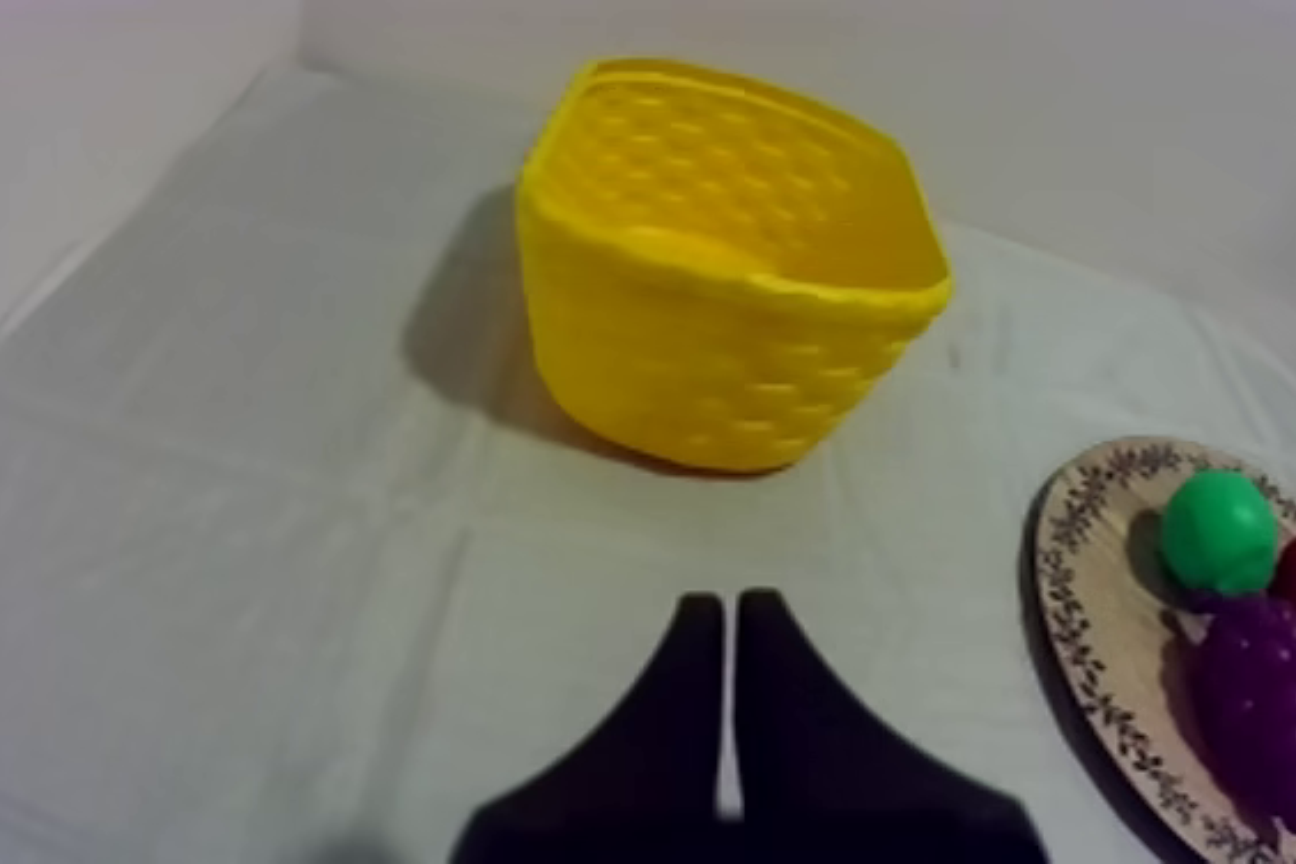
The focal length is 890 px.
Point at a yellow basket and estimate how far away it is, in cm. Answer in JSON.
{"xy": [662, 336], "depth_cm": 34.8}
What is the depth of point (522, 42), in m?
0.620
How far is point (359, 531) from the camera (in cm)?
33.7
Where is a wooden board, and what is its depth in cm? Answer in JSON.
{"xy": [1117, 621], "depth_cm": 40.0}
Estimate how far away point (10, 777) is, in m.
0.216
